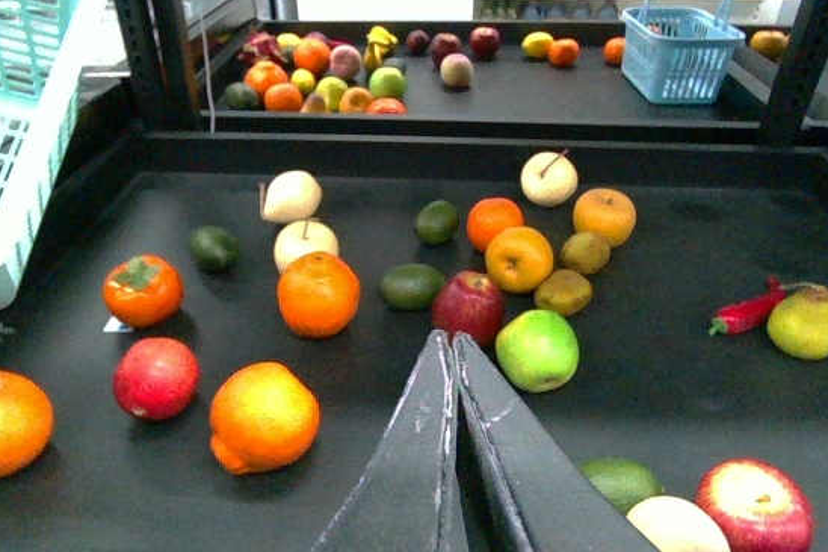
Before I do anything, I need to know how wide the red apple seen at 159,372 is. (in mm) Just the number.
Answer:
78
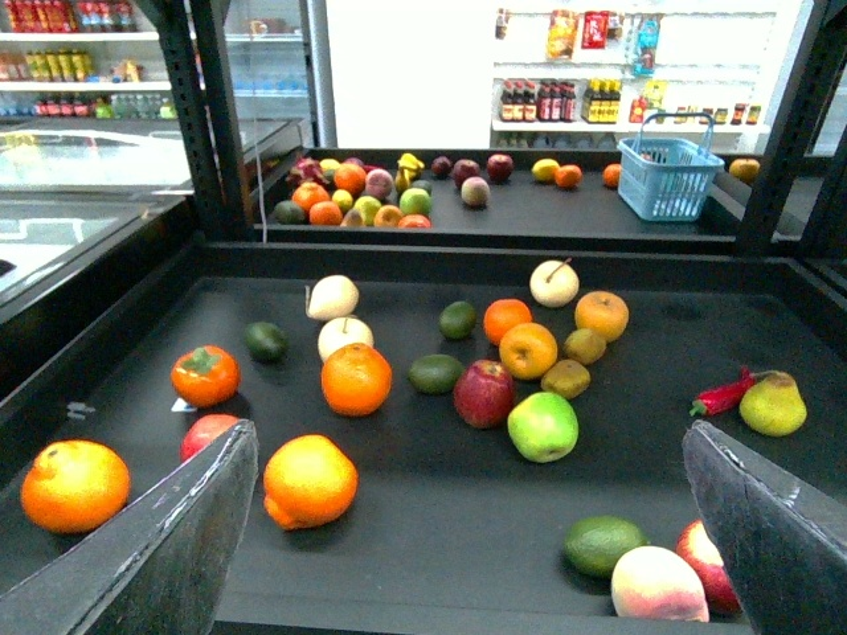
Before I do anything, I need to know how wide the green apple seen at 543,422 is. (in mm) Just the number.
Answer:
80
